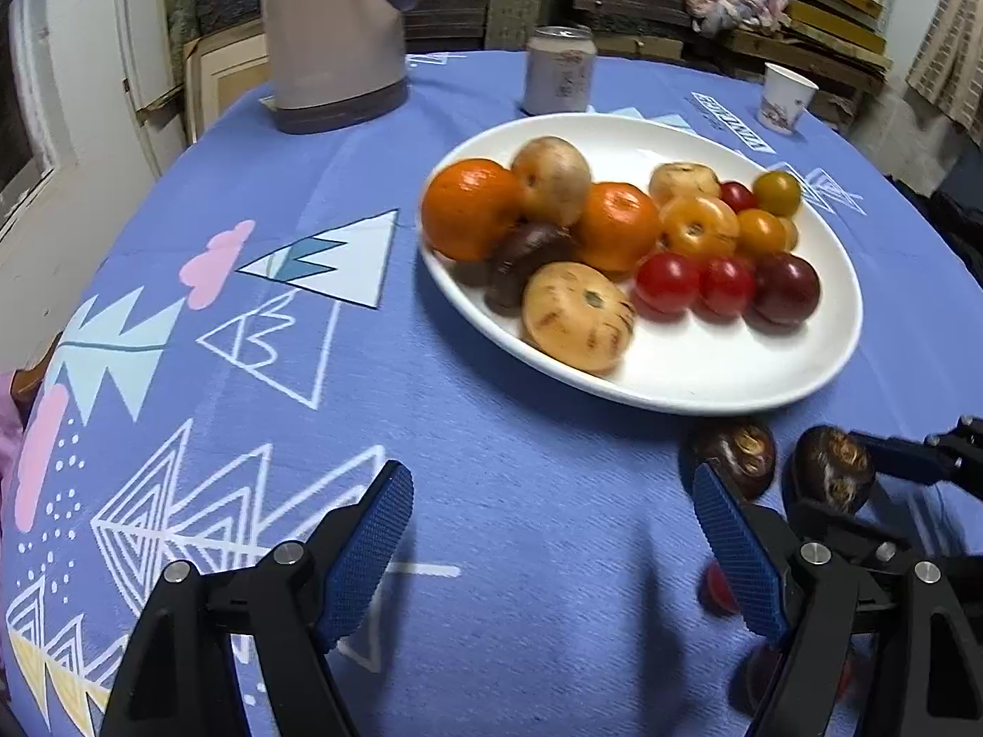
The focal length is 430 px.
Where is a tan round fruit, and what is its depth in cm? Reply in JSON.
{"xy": [577, 315], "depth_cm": 16.0}
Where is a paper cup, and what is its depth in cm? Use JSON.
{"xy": [788, 93], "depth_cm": 41.2}
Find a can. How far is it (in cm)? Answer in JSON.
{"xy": [561, 55], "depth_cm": 31.7}
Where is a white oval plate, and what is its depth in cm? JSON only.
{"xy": [691, 365], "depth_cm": 19.4}
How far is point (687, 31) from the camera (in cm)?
108.3
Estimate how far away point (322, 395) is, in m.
0.172
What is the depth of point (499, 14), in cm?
103.6
